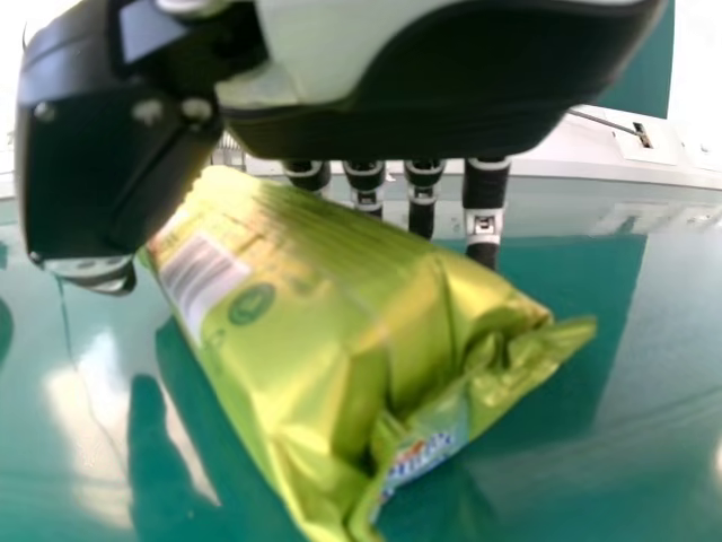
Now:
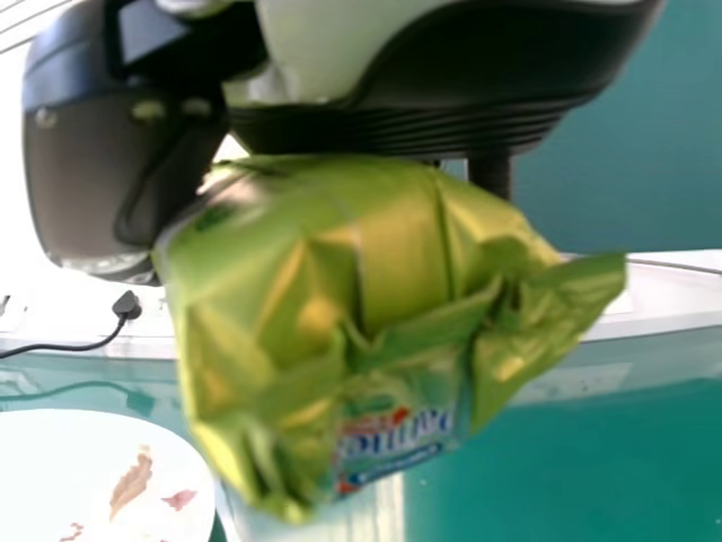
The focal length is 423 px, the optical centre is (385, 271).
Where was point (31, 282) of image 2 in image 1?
out of view
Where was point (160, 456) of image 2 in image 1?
out of view
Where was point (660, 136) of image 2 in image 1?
out of view
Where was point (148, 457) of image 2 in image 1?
out of view
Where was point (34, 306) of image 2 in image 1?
out of view
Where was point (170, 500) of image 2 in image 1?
out of view
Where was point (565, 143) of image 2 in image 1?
out of view
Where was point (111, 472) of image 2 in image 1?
out of view
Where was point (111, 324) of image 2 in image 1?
out of view
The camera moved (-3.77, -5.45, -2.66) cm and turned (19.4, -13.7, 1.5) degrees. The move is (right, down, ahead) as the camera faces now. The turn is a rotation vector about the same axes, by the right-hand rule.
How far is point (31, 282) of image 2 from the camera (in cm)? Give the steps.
Match in image 1: out of view, so can't triangulate
Depth ≈ 57.0 cm
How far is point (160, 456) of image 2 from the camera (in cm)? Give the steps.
Match in image 1: out of view, so can't triangulate
Depth ≈ 21.3 cm
